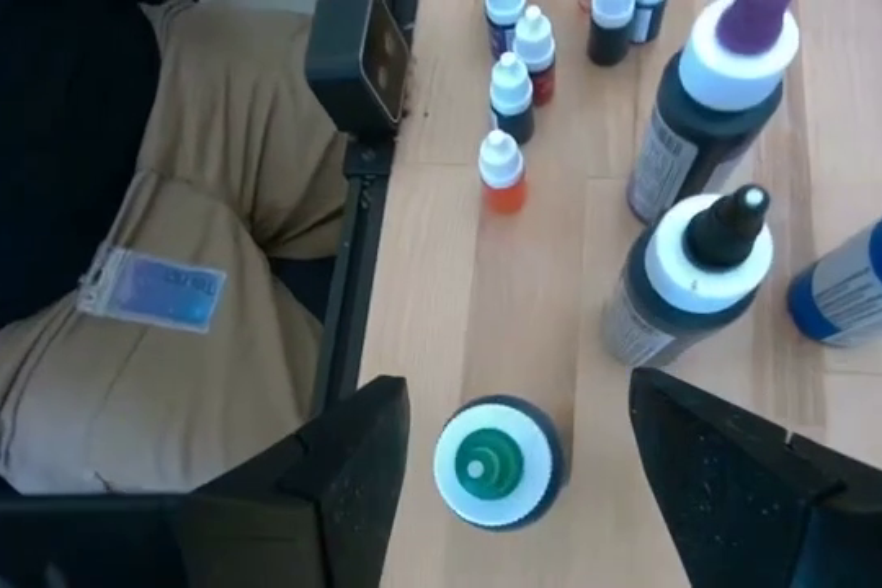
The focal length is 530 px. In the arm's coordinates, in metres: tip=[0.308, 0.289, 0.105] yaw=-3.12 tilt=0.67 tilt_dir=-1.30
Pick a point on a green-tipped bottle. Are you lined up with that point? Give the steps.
Green-tipped bottle: pixel (498, 463)
Going straight down, the gripper lands at: (551, 418)
Gap right in the picture ≈ -0.007 m
Gap up in the picture ≈ -0.016 m
Picture right, in the arm's axes = (cos(yaw), sin(yaw)) = (cos(-3.12), sin(-3.12)) = (-1.000, -0.022)
Picture up, in the arm's axes = (-sin(yaw), cos(yaw)) = (0.022, -1.000)
Move = gap right × picture right + gap up × picture up = -0.007 × (-1.000, -0.022) + (-0.016) × (0.022, -1.000) = (0.007, 0.016) m
Target = tip + move = (0.308, 0.289) + (0.007, 0.016) = (0.315, 0.305) m
Length of the move = √(0.007² + 0.016²) = 0.017 m
Lined up (within 0.02 m)? 0.017 < 0.02, so yes
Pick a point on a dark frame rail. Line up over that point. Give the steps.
Dark frame rail: pixel (355, 195)
Going straight down, the gripper lands at: (551, 418)
Gap right in the picture ≈ -0.087 m
Gap up in the picture ≈ 0.103 m
Picture right, in the arm's axes = (cos(yaw), sin(yaw)) = (cos(-3.12), sin(-3.12)) = (-1.000, -0.022)
Picture up, in the arm's axes = (-sin(yaw), cos(yaw)) = (0.022, -1.000)
Move = gap right × picture right + gap up × picture up = -0.087 × (-1.000, -0.022) + 0.103 × (0.022, -1.000) = (0.089, -0.101) m
Target = tip + move = (0.308, 0.289) + (0.089, -0.101) = (0.397, 0.188) m
Length of the move = √(0.089² + (-0.101)²) = 0.135 m
Lined up to begin with (within 0.02 m)? 0.135 ≥ 0.02, so no
